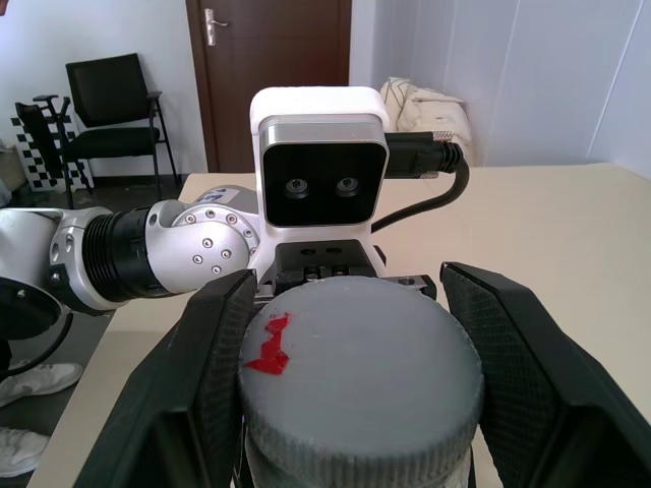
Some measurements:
[request] For this image, determine the depth of the grey ribbed lid at [361, 377]. Answer in cm. If something is missing from the image, reply "not visible".
[reply] 7.2 cm
